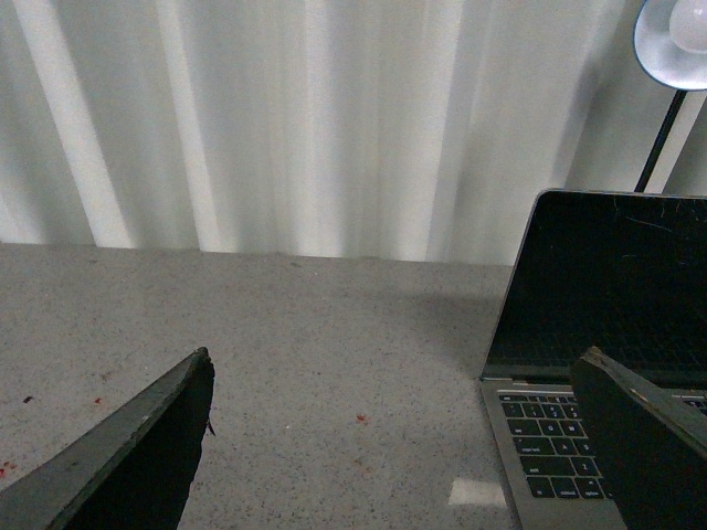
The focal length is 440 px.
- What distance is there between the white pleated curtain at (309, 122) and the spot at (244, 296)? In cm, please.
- approximately 22.9 centimeters
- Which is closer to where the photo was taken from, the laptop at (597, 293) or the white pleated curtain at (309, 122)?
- the laptop
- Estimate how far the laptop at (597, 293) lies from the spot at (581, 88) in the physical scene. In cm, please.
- approximately 27.7 centimeters
